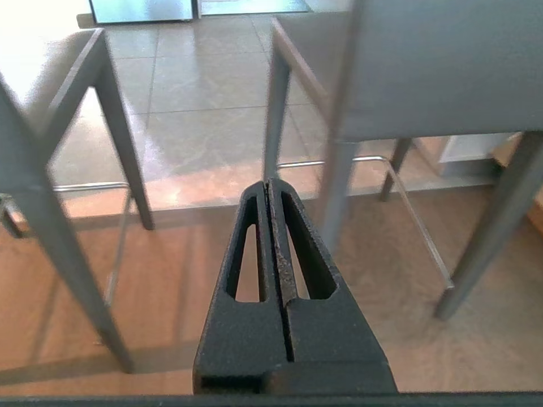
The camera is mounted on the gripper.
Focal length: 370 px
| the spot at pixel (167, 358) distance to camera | 78.7 cm |
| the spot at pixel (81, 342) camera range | 79.0 cm |
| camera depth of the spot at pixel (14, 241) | 96.3 cm |
